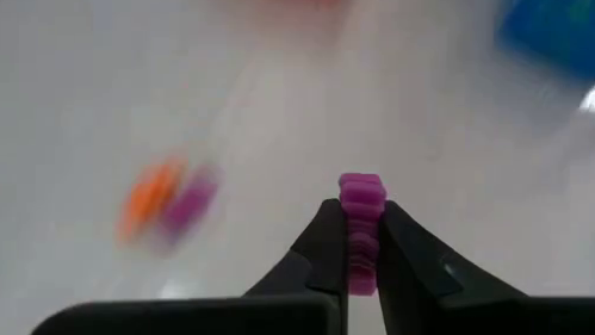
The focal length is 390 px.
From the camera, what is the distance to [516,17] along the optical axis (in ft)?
0.907

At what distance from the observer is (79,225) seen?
7.42 inches

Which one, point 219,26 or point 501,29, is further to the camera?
point 501,29

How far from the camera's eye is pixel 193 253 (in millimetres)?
192

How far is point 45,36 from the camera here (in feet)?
0.740

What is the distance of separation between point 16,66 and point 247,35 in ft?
0.417

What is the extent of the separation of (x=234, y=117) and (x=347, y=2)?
0.410 ft

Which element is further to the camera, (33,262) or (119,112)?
(119,112)

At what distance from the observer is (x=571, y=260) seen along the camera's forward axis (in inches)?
8.66

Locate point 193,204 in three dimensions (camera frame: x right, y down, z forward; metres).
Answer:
(-0.052, 0.019, 0.201)

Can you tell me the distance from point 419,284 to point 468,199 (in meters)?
0.183

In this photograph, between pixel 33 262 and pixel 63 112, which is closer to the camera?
pixel 33 262

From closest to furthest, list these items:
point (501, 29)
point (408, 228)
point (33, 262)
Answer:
point (408, 228), point (33, 262), point (501, 29)

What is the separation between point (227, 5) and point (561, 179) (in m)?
0.248

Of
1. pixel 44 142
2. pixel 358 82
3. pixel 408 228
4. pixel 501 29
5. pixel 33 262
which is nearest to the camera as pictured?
pixel 408 228

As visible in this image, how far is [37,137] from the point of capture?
0.664 feet

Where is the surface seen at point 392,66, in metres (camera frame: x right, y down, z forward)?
(0.065, -0.069, 0.256)

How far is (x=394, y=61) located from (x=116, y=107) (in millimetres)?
174

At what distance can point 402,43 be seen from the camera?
10.43 inches

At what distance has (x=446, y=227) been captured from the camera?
0.710 feet

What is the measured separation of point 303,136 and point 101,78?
117 mm

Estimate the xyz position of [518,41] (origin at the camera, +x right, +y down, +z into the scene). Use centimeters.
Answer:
(17.3, -9.9, 28.5)

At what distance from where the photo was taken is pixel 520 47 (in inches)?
11.13
